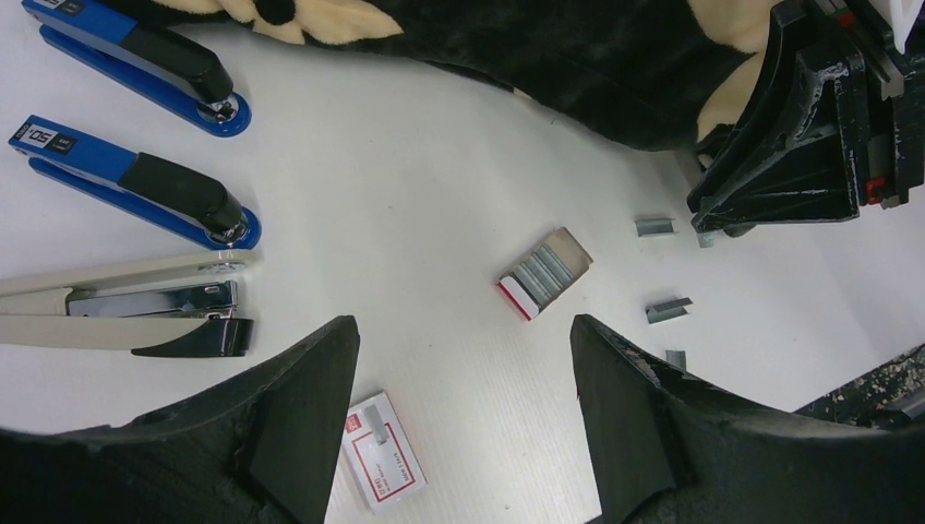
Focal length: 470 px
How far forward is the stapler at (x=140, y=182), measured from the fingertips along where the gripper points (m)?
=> The stapler at (x=140, y=182): 0.135 metres.
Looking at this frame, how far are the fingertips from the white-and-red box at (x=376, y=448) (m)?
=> Around 0.200 metres to the white-and-red box at (x=376, y=448).
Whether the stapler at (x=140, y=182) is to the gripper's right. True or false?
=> False
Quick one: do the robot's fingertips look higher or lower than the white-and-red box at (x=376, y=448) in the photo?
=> The robot's fingertips are higher in the photo.
